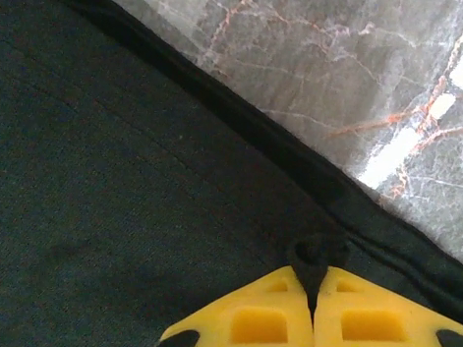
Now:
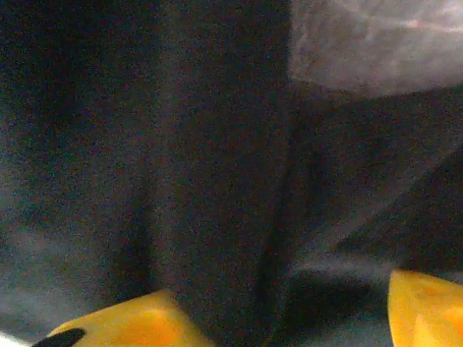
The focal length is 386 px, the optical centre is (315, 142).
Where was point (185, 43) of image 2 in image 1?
out of view
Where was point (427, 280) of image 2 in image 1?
on the gripper
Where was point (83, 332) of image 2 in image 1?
on the gripper
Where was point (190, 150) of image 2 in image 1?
out of view
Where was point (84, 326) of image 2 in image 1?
on the gripper
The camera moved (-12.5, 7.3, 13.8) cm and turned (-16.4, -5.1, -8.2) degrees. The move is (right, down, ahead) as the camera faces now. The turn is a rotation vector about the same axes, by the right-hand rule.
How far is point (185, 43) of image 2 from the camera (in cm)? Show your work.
Same point in image 1: out of view, so can't triangulate
Estimated depth ~ 6.5 cm
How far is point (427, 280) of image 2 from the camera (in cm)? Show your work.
Same point in image 1: it moves with the camera, so can't triangulate
Estimated depth ~ 8.1 cm
